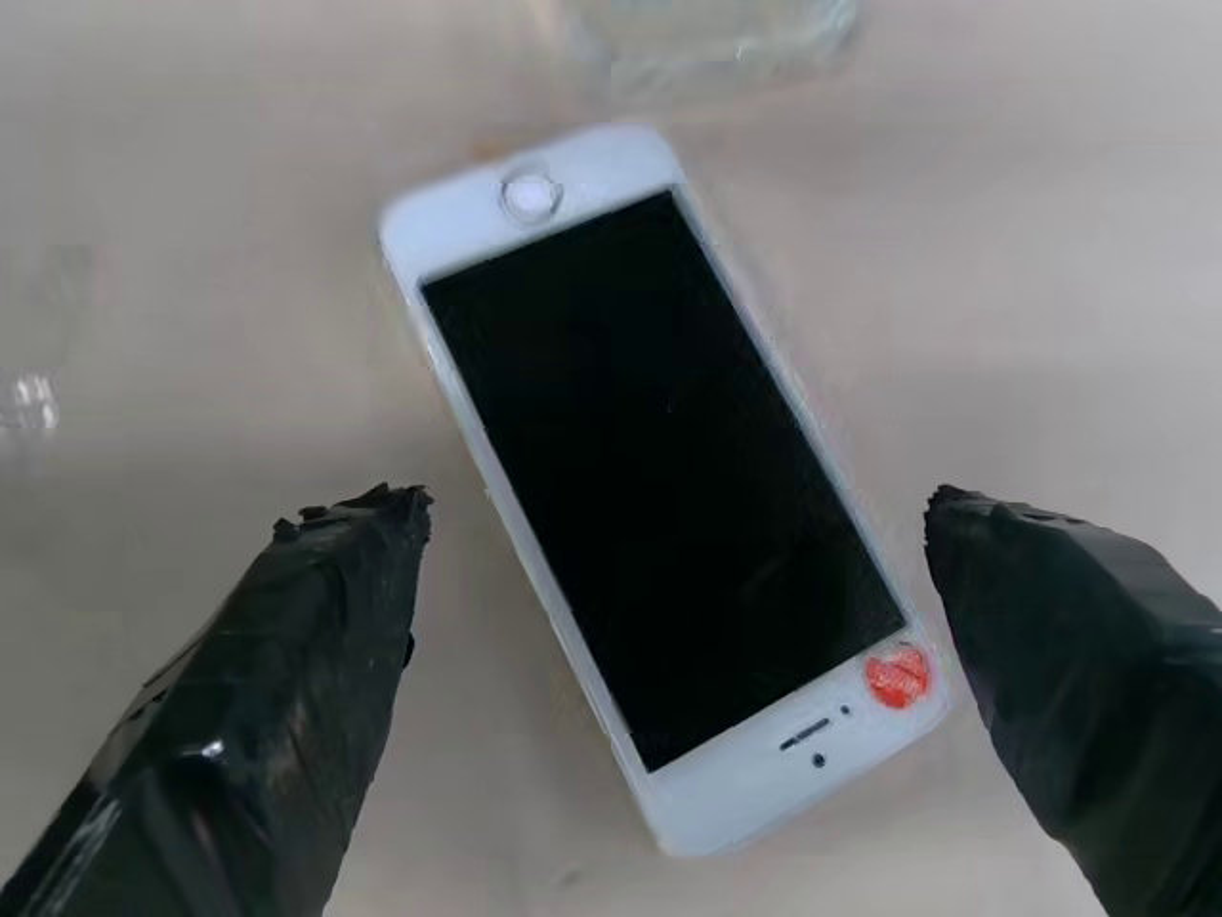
Any idea how wide the phone is? (Unit: cm) Round it. -> 5 centimetres
Depth of the phone from the viewer? (Unit: cm) Round it. -> 12 centimetres
longest dimension the phone
(Unit: cm) Round it. -> 12 centimetres
